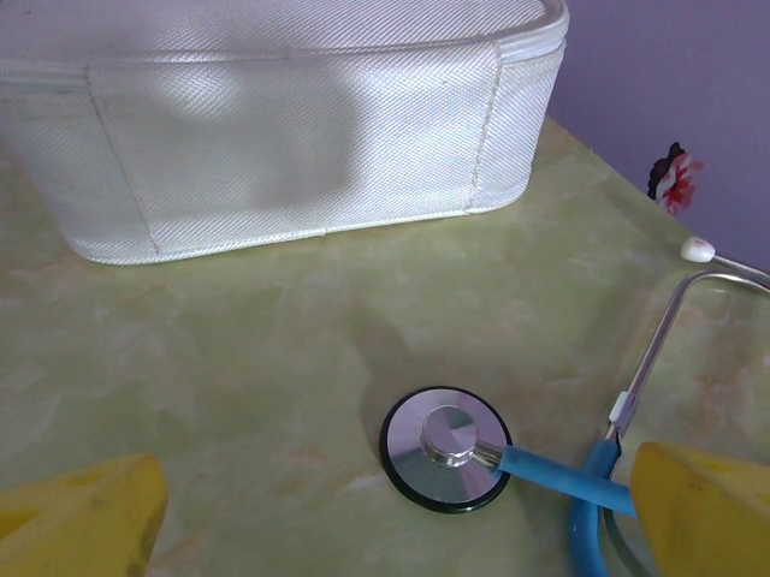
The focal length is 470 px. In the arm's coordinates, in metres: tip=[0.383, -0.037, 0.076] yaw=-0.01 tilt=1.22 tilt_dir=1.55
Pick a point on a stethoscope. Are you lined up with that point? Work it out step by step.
Stethoscope: pixel (448, 447)
Where the gripper would land if lowered straight down: (390, 564)
Offset right in the picture: about 0.019 m
Offset up in the picture: about 0.031 m
Picture right, in the arm's axes = (cos(yaw), sin(yaw)) = (cos(-0.01), sin(-0.01)) = (1.000, -0.010)
Picture up, in the arm's axes = (-sin(yaw), cos(yaw)) = (0.010, 1.000)
Move = offset right * picture right + offset up * picture up = 0.019 * (1.000, -0.010) + 0.031 * (0.010, 1.000) = (0.019, 0.031) m
Target = tip + move = (0.383, -0.037) + (0.019, 0.031) = (0.402, -0.006) m
Length of the move = sqrt(0.019^2 + 0.031^2) = 0.036 m
Lined up (within 0.02 m)? 0.036 >= 0.02, so no
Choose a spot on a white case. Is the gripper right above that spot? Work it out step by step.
White case: pixel (288, 134)
Where the gripper would land if lowered straight down: (390, 564)
Offset right in the picture: about -0.040 m
Offset up in the picture: about 0.130 m
Picture right, in the arm's axes = (cos(yaw), sin(yaw)) = (cos(-0.01), sin(-0.01)) = (1.000, -0.010)
Picture up, in the arm's axes = (-sin(yaw), cos(yaw)) = (0.010, 1.000)
Move = offset right * picture right + offset up * picture up = -0.040 * (1.000, -0.010) + 0.130 * (0.010, 1.000) = (-0.039, 0.130) m
Target = tip + move = (0.383, -0.037) + (-0.039, 0.130) = (0.344, 0.093) m
Length of the move = sqrt((-0.039)^2 + 0.130^2) = 0.136 m
Lined up (within 0.02 m)? 0.136 >= 0.02, so no
